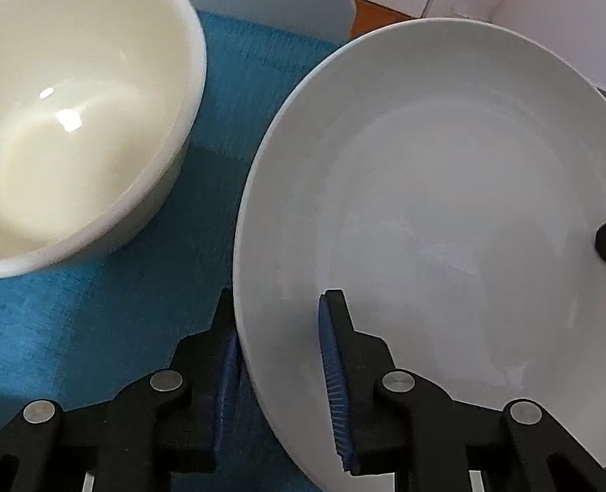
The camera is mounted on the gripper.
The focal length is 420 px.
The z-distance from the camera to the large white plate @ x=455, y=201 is 156 millimeters.
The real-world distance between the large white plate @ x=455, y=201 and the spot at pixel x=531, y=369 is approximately 79 millimeters.
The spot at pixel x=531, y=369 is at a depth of 153 millimeters.
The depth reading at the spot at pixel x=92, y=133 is 152 millimeters.
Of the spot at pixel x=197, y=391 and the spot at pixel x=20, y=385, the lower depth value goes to the spot at pixel x=197, y=391.
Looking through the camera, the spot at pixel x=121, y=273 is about 150 millimeters away.
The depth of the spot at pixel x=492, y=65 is 145 millimeters.
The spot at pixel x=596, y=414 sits 142 millimeters from the camera.
